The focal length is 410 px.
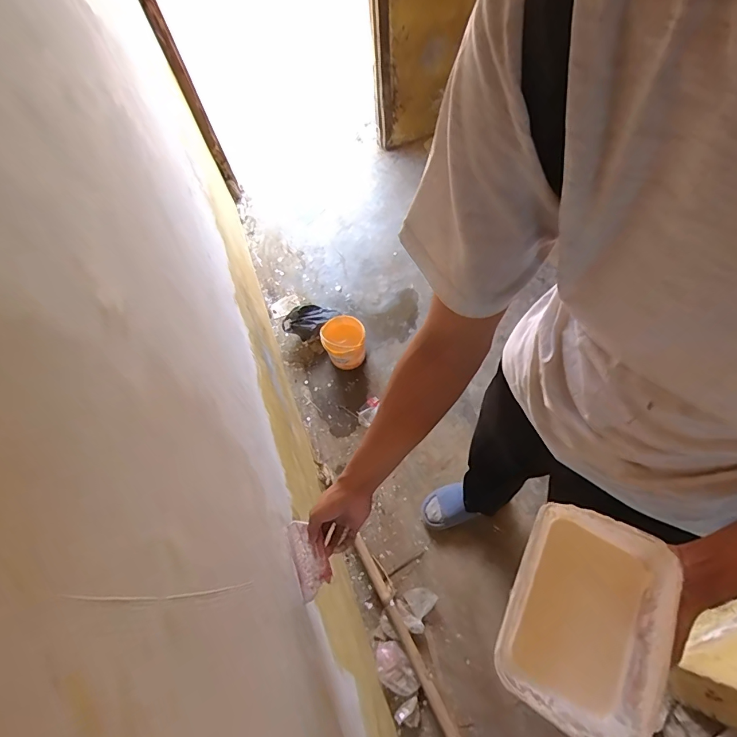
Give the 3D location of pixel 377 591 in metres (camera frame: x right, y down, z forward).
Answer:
(0.028, 0.660, 1.216)

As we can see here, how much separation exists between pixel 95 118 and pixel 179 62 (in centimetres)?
111.2

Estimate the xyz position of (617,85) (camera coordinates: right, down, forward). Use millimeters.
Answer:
(118, -134, 194)

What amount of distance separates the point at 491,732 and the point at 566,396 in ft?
3.635

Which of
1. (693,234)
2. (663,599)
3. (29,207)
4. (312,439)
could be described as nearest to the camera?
(693,234)

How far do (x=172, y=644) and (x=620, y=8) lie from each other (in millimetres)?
449

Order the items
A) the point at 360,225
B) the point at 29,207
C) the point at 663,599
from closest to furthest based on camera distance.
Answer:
the point at 663,599
the point at 29,207
the point at 360,225

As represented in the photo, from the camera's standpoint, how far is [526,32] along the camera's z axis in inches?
8.14

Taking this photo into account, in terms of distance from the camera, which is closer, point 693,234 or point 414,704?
point 693,234

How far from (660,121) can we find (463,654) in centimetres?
132.5

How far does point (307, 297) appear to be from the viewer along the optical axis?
1681 millimetres

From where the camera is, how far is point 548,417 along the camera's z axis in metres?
0.498

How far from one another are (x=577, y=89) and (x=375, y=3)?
6.306 feet

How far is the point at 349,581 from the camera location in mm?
1235

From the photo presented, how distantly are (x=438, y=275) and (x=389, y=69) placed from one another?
1.865 metres

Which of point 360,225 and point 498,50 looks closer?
point 498,50

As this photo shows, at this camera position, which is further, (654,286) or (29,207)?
(29,207)

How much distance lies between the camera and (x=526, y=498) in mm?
1313

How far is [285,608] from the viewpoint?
0.579 metres

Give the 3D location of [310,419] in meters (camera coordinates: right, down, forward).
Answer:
(-0.206, 0.180, 1.456)

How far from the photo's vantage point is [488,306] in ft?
1.179

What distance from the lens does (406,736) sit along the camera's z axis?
42.21 inches

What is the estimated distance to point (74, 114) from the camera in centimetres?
47.9
